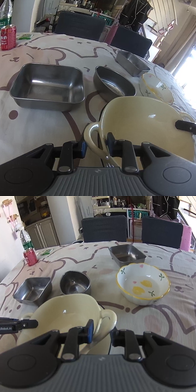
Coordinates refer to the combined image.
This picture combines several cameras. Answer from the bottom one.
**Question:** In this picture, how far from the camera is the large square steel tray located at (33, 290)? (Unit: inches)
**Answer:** Approx. 15.8 in

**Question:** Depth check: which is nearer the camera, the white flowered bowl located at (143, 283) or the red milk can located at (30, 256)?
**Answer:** The white flowered bowl

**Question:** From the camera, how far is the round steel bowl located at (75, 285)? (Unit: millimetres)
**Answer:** Approx. 367 mm

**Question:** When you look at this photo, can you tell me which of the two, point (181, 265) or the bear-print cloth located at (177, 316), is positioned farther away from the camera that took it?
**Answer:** Point (181, 265)

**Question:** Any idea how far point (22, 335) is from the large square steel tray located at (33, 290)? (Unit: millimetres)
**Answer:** Approx. 270 mm

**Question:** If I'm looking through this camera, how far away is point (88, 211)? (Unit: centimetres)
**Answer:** Approx. 206.1 cm

